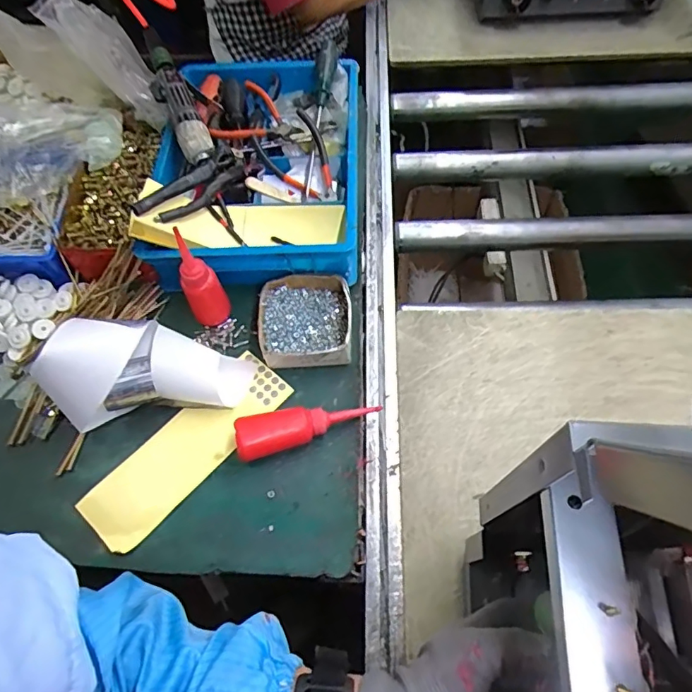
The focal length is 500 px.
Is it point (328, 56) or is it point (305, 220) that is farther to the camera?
point (328, 56)

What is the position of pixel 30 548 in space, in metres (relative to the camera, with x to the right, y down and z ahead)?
(-0.186, 0.119, 0.293)

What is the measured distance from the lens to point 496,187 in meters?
1.030

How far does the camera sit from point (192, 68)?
2.505 feet

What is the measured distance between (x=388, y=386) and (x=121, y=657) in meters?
0.404

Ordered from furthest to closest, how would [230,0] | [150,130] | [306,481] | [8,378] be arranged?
1. [230,0]
2. [150,130]
3. [8,378]
4. [306,481]

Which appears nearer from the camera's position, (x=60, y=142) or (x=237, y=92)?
(x=60, y=142)

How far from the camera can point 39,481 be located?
1.832 ft

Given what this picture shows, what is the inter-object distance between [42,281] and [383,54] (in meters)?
0.717

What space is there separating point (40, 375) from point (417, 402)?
42.3 centimetres

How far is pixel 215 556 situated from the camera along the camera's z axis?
0.514 metres

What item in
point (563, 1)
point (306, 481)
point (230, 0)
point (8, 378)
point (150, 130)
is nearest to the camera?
point (306, 481)

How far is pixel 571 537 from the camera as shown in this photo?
28.3 centimetres

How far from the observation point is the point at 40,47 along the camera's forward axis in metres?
0.648

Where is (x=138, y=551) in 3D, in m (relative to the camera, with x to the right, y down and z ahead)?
(-0.215, 0.212, 0.514)

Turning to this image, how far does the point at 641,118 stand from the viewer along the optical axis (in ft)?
4.506

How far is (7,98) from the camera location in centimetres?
73.4

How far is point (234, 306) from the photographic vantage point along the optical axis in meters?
0.660

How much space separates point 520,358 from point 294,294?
30.0 cm

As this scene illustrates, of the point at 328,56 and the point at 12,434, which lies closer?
the point at 12,434

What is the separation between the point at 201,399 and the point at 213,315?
0.377 feet

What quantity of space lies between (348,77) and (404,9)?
395 mm

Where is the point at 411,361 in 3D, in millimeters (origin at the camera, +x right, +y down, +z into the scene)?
(84, 20, 638)
